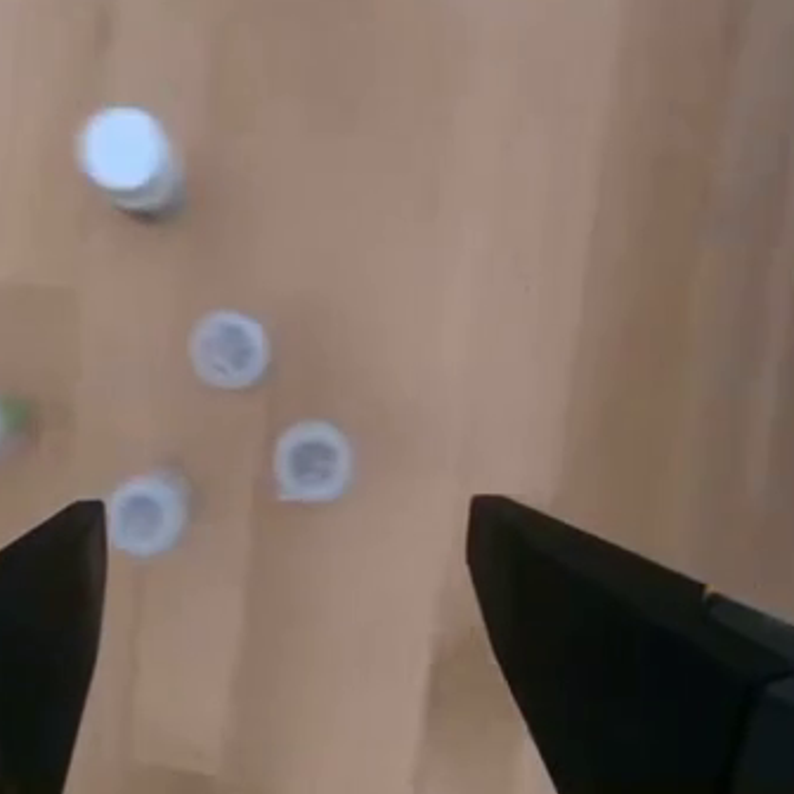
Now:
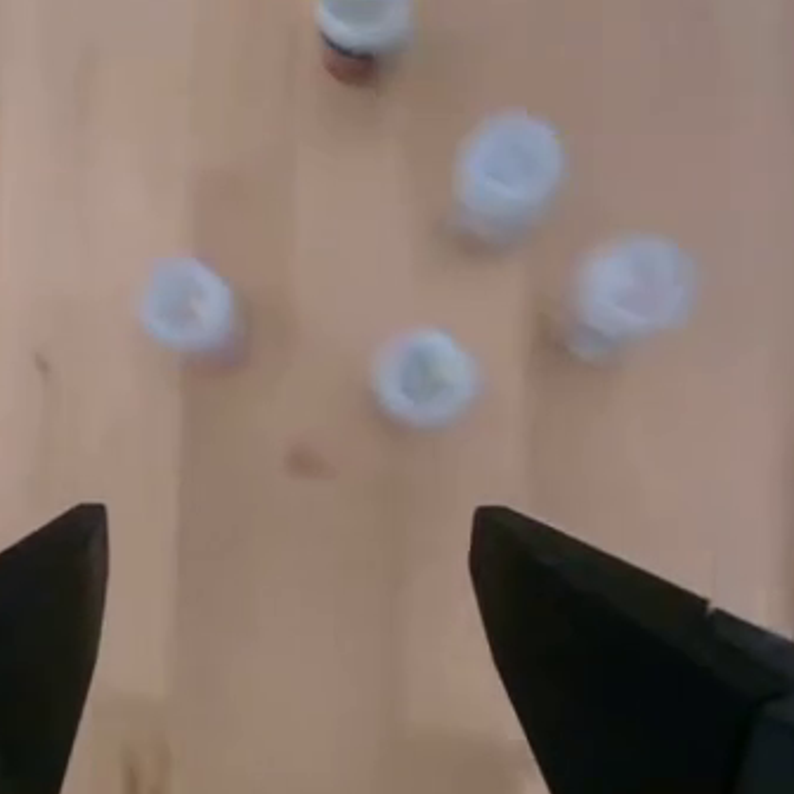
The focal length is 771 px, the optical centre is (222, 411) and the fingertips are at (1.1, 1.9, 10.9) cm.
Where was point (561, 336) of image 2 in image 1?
[272, 484]
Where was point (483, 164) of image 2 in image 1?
[207, 347]
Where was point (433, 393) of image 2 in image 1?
[150, 529]
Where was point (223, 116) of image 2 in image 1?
[25, 232]
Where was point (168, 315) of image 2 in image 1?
out of view
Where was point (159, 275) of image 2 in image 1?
out of view
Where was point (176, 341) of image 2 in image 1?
out of view
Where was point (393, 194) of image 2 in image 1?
[165, 324]
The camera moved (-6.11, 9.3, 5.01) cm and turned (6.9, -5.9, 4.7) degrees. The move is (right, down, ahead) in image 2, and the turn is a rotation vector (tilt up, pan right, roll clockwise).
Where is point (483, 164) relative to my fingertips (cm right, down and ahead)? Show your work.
In image 1: (207, 347)
Lens distortion: small
Without the rotation = (207, 347) rotated by (-6.9, 5.9, -4.7) degrees = (285, 438)
Shift in y = 438 − 164 = 274 px
Pixels from centre = 438 − 411 = 27 px
Depth = (focal length × move down − pixels from centre × move ahead) / shift = (771 × 9.3 − 27 × 5.01) / 274 = (7170.3 − 135.27) / 274 = 7035.03 / 274 = 25.7 cm
Right of the camera = (x − centre x) × depth / focal length = (483 − 222) × 25.7 / 771 = 8.7 cm
Down from the camera = (y − centre y) × depth / focal length = (164 − 411) × 25.7 / 771 = -8.2 cm
Offset = (right, down, depth) − fingertips = (8.7, -8.2, 25.7) − (1.1, 1.9, 10.9) = (7.6, -10.1, 14.8) cm
Between the fingers? no
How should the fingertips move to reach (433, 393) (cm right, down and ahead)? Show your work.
In image 1: (150, 529)
Lens distortion: small
Without the rotation = (150, 529) rotated by (-6.9, 5.9, -4.7) degrees = (243, 628)
Shift in y = 628 − 393 = 235 px
Pixels from centre = 628 − 411 = 217 px
Depth = (focal length × move down − pixels from centre × move ahead) / shift = (771 × 9.3 − 217 × 5.01) / 235 = (7170.3 − 1087.17) / 235 = 6083.13 / 235 = 25.9 cm
Right of the camera = (x − centre x) × depth / focal length = (433 − 222) × 25.9 / 771 = 7.1 cm
Down from the camera = (y − centre y) × depth / focal length = (393 − 411) × 25.9 / 771 = -0.6 cm
Offset = (right, down, depth) − fingertips = (7.1, -0.6, 25.9) − (1.1, 1.9, 10.9) = (6.0, -2.5, 15.0) cm
Between the fingers? no
